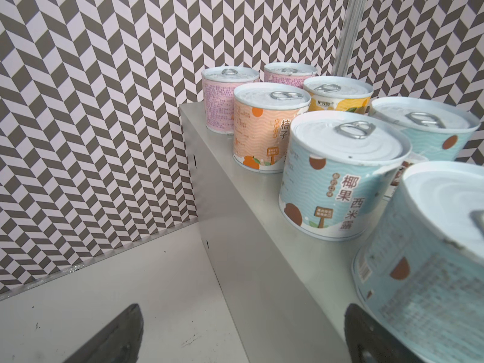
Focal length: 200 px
(1) Would you say the light-blue can seen at (445, 267) is left or right of the gripper?
(A) left
(B) right
Solution: B
